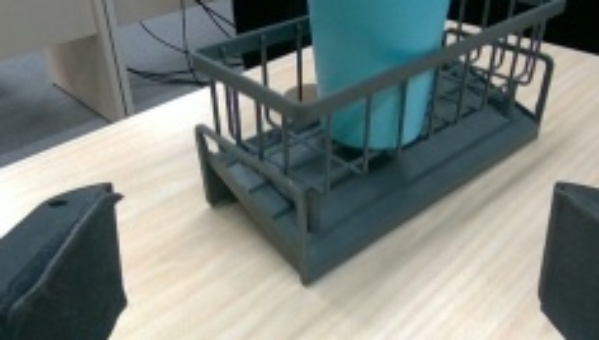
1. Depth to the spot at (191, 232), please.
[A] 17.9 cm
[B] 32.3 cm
[B]
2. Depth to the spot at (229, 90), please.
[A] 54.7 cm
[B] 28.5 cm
[B]
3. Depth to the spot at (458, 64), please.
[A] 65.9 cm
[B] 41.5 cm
[B]
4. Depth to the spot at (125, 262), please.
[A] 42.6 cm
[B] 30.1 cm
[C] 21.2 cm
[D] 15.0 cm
[B]
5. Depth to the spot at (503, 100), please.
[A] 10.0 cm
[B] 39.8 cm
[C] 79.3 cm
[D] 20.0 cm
[B]
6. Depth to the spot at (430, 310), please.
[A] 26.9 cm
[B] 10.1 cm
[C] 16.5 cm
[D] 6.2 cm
[A]
